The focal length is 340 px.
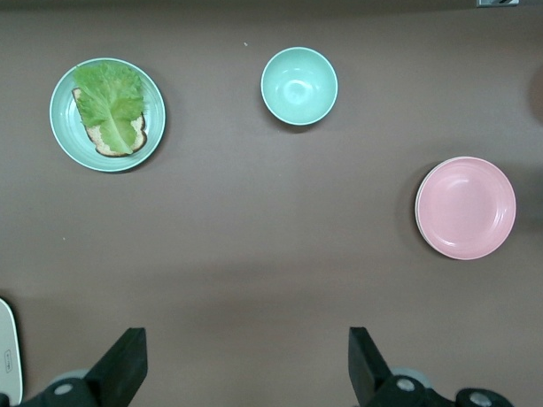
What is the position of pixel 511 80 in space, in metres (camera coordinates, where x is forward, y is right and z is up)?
(0.674, 0.473, 0.244)

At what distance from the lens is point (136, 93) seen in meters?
0.611

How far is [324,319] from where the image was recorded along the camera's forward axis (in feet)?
2.210

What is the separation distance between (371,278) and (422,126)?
31.4 centimetres

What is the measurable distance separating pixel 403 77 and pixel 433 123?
0.351 feet

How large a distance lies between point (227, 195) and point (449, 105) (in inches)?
18.36

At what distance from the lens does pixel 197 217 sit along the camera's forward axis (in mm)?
648

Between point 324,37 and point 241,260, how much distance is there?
0.451 meters

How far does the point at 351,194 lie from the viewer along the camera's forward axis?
2.181 feet

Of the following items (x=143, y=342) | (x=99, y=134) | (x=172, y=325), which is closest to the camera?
(x=143, y=342)

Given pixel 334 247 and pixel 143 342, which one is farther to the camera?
pixel 334 247

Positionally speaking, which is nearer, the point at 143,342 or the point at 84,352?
the point at 143,342

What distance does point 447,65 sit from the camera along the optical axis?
66.5cm

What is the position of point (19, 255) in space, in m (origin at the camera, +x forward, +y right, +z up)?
(0.631, -0.470, -0.097)

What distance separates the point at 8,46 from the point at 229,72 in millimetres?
397

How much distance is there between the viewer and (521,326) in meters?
0.702

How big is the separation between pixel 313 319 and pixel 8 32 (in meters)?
0.771

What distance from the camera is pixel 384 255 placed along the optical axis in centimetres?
67.5

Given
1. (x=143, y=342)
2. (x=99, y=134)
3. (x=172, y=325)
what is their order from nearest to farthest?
1. (x=143, y=342)
2. (x=99, y=134)
3. (x=172, y=325)

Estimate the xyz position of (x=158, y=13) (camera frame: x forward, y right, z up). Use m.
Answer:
(0.625, -0.208, 0.348)

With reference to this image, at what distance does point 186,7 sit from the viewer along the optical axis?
628 millimetres

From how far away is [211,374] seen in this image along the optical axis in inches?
26.16

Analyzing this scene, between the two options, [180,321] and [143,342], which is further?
[180,321]
